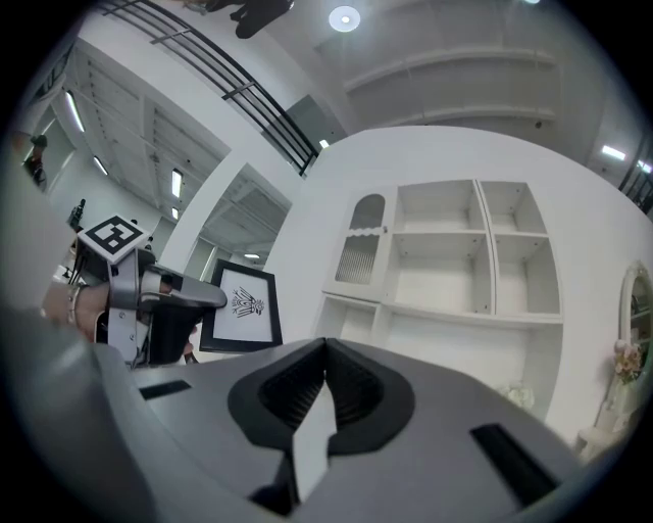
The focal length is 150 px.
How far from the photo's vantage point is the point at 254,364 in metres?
0.067

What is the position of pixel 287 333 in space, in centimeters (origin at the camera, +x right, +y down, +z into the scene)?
(-30.3, 52.4, 103.6)

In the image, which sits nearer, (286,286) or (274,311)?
(274,311)

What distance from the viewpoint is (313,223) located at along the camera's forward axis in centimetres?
142.0

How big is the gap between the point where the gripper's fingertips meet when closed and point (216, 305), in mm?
143

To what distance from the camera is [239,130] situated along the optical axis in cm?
124.0

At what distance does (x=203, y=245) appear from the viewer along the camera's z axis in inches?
191.79

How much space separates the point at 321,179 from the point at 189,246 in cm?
158.7

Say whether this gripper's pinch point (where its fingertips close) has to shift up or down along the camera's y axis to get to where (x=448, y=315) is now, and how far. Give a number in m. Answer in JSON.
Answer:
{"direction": "down", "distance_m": 0.123}

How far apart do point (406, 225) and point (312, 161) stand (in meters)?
2.239

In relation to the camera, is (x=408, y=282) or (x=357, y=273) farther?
(x=408, y=282)

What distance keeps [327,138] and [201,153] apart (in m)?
2.946

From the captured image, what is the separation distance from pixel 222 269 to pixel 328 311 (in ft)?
1.885

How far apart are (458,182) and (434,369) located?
0.873 m

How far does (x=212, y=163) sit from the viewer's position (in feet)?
5.682

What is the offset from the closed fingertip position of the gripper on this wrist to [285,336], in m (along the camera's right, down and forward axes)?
(-0.313, 0.496, 0.928)

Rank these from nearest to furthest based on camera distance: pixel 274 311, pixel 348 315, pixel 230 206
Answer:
1. pixel 274 311
2. pixel 348 315
3. pixel 230 206

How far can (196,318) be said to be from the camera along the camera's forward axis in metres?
0.152

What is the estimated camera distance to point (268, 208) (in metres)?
2.226

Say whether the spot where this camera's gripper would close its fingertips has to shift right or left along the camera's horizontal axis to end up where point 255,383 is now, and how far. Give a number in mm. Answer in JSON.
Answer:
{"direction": "left", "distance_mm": 24}

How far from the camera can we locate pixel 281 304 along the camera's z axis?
1.197 meters

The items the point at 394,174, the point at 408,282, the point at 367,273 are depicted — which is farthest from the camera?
the point at 394,174

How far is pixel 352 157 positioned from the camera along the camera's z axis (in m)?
1.613

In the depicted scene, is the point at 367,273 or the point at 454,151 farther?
the point at 454,151

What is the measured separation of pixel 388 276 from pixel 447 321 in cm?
35.5

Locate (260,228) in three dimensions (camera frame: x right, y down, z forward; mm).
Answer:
(-1488, -723, 3147)

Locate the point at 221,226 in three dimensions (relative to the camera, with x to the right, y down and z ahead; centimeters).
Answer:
(-297.5, -97.8, 371.2)
